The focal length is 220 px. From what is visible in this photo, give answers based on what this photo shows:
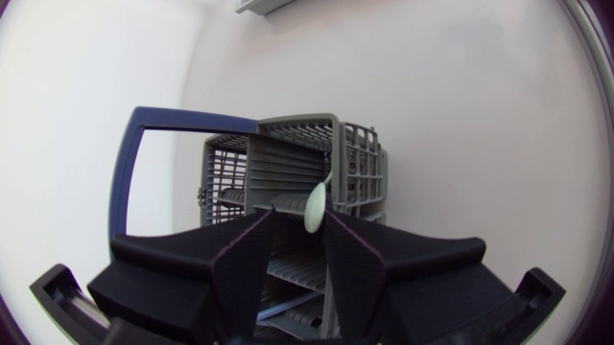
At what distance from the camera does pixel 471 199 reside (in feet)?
0.49

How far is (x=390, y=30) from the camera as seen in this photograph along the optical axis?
21.5cm

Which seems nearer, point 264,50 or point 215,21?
point 264,50

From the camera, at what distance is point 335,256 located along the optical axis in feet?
0.28

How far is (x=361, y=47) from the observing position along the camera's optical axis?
23.9 cm

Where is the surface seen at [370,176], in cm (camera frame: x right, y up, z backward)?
(5.1, -1.4, -14.7)

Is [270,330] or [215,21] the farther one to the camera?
[215,21]

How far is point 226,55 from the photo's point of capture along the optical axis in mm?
446

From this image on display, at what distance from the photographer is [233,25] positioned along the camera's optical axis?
1.500 feet

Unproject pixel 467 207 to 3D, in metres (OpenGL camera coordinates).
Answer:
(0.156, -0.047, -0.152)

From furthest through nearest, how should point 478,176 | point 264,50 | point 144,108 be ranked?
point 264,50, point 478,176, point 144,108

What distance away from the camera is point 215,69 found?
470 mm

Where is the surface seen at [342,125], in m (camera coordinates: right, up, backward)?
(0.025, 0.017, -0.118)

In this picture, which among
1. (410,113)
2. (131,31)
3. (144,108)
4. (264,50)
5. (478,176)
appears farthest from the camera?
(131,31)

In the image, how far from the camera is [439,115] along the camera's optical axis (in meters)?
0.18

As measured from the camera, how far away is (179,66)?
23.14 inches

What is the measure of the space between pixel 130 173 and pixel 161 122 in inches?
1.29

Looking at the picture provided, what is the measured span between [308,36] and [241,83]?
160 millimetres

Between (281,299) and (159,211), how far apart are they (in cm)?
52.4

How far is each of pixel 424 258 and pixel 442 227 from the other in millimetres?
173

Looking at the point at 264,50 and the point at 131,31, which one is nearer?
the point at 264,50

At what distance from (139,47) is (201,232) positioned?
69.9cm

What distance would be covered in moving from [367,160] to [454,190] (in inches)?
4.02
